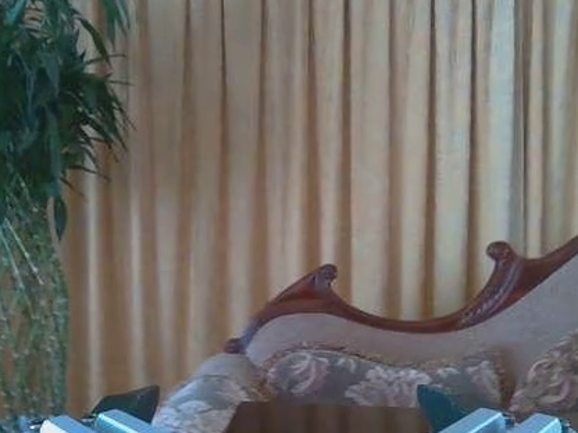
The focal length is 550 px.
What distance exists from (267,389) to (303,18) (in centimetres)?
155.2

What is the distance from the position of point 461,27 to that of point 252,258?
125.9cm

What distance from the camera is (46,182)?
5.644 feet

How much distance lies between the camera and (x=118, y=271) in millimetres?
2377

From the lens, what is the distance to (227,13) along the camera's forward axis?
2.373 m

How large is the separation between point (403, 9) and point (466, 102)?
0.460 metres

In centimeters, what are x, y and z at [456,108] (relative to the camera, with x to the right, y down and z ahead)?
(66.6, -42.5, 227.1)

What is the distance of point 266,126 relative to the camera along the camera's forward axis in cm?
236.0

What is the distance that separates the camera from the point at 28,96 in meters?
1.674

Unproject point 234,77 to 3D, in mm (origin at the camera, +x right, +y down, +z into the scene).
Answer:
(-235, -585, 2367)

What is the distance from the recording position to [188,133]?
2.373 m

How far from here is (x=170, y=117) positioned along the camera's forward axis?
2376 millimetres

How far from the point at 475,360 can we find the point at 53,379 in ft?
4.577

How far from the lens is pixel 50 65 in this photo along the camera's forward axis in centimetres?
155.6

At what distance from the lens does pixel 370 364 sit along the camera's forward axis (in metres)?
1.574

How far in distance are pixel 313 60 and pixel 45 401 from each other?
1693 millimetres

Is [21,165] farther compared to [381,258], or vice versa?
[381,258]

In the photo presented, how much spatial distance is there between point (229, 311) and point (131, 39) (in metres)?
1.244

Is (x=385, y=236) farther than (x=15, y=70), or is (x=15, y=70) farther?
(x=385, y=236)

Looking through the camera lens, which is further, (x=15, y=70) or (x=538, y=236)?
(x=538, y=236)

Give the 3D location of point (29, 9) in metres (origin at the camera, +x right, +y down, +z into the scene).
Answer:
(-0.852, -0.680, 1.818)
